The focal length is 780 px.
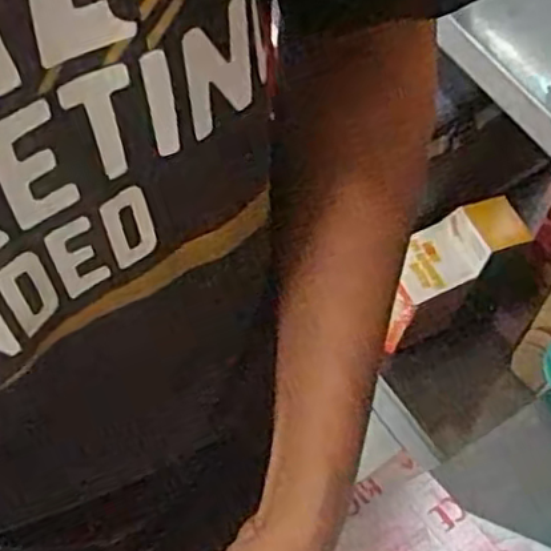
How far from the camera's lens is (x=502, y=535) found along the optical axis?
0.44m

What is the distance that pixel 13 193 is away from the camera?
0.25m

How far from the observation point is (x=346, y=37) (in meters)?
0.35

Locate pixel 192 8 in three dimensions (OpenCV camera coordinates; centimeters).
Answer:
(-2.3, -7.3, 23.0)

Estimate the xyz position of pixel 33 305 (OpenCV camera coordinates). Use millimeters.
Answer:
(-85, 11, 280)

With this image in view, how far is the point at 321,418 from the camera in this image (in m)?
0.36

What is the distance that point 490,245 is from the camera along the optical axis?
3.983ft

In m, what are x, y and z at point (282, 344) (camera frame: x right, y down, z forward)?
(0.004, 0.034, 0.381)

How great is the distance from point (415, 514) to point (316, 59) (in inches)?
10.16

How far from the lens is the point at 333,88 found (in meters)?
0.36

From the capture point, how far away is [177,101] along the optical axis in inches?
10.00

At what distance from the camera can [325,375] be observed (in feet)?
1.19

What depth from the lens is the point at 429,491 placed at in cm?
45.4
